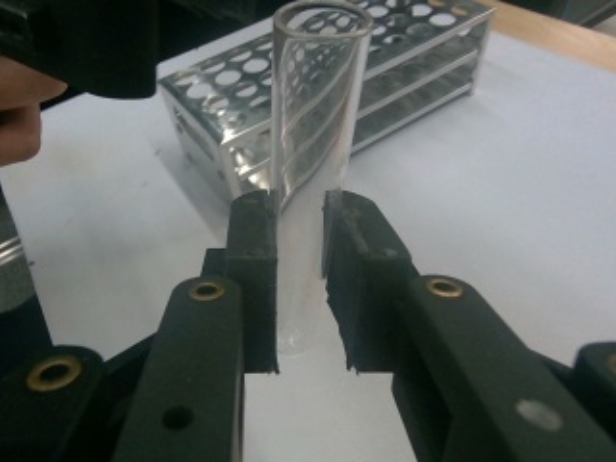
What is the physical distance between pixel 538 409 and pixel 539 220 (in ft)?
0.898

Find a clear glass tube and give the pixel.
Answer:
(305, 145)

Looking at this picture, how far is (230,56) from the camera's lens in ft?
1.031

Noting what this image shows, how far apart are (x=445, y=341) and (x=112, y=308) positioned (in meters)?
0.252

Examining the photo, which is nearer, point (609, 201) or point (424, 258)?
point (424, 258)

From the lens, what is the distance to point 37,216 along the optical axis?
319mm

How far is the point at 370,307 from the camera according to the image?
7.9 centimetres

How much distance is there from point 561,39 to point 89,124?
19.80 inches

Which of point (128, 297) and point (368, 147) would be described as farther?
point (368, 147)

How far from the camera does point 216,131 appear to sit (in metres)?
0.258

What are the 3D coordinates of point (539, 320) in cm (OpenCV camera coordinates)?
(12.9, 5.0, 24.7)

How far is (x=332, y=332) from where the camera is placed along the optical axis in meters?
0.247

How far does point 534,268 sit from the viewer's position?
0.268 metres

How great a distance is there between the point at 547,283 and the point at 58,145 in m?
0.411

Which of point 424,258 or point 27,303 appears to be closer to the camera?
point 424,258

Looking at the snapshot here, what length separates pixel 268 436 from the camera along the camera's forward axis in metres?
0.212

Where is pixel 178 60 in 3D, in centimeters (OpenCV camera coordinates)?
(-14.1, -18.4, 43.9)

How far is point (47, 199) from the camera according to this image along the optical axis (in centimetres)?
33.1
